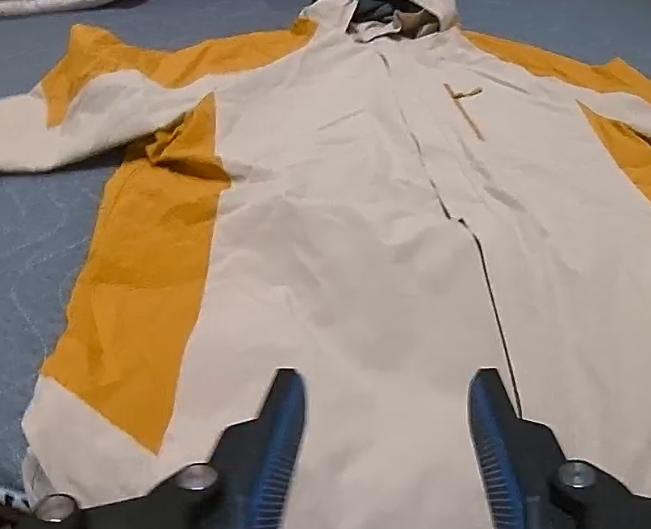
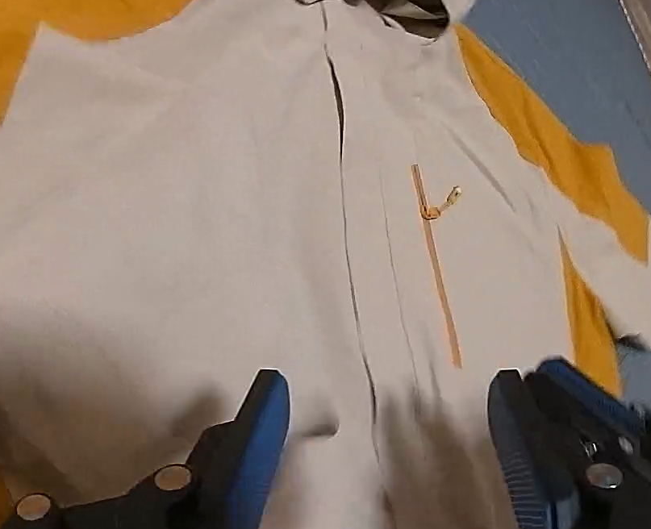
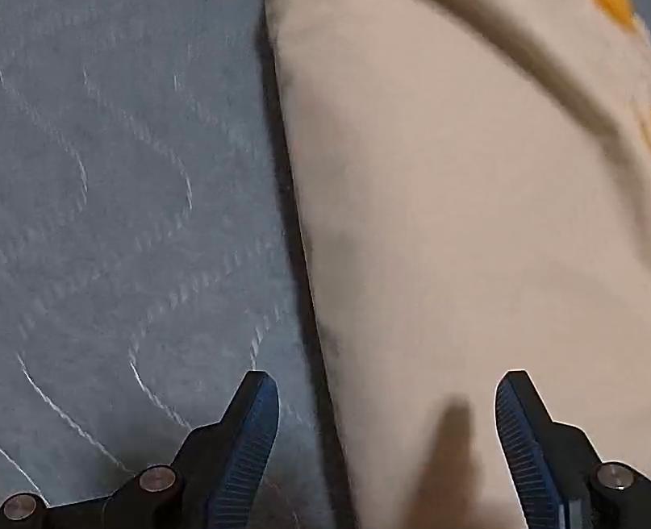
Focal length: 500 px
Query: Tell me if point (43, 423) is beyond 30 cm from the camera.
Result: No
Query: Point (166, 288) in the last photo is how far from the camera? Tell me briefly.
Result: 19.0 cm from the camera.
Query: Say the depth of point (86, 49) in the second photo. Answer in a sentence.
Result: That's 21.0 cm.
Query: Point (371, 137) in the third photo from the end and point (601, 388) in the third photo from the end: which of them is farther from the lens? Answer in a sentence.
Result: The farther one is point (371, 137) in the third photo from the end.
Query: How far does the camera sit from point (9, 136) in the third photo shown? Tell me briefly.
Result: Looks like 19.2 cm.
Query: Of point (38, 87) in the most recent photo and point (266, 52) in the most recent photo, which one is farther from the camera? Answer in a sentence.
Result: I'd go with point (266, 52) in the most recent photo.
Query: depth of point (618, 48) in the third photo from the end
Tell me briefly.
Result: Estimated at 76.6 cm.
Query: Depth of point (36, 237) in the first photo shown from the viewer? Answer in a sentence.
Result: The camera is 40.1 cm from point (36, 237) in the first photo shown.
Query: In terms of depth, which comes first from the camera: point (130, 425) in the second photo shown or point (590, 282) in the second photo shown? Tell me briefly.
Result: Point (130, 425) in the second photo shown, I think.
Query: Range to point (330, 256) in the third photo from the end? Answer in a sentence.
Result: Point (330, 256) in the third photo from the end sits about 35.4 cm away.
